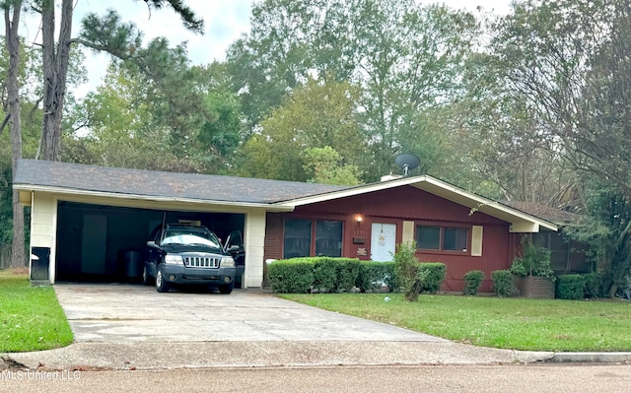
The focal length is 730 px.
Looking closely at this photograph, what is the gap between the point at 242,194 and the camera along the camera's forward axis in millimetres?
20625

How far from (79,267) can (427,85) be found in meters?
31.4

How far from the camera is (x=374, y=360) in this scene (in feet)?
30.3

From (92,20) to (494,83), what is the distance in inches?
622

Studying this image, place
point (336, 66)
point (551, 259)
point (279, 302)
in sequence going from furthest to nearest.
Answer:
point (336, 66) > point (551, 259) > point (279, 302)

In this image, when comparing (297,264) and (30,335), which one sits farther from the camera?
(297,264)

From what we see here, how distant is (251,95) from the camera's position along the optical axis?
56688mm

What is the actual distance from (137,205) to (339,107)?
2560 cm

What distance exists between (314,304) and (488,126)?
6.92m

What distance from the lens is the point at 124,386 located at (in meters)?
7.12

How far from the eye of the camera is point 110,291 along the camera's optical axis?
17328 mm

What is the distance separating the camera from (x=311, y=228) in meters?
21.7

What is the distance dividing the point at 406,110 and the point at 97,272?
2594 centimetres

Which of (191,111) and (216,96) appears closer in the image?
(191,111)

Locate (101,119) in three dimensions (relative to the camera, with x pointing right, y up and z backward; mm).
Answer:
(-14176, 5084, -47938)

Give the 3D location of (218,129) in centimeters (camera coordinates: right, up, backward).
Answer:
(-601, 415, -4484)

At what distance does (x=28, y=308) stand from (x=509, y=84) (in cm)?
1237

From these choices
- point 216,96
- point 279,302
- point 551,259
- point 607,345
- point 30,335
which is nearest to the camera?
point 30,335

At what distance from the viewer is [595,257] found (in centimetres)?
2467

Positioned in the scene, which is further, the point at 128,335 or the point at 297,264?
the point at 297,264

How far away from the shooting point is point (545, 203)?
3444 centimetres

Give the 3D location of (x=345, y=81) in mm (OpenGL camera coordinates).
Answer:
(2057, 7889, -49594)

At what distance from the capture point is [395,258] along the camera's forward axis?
18.1m
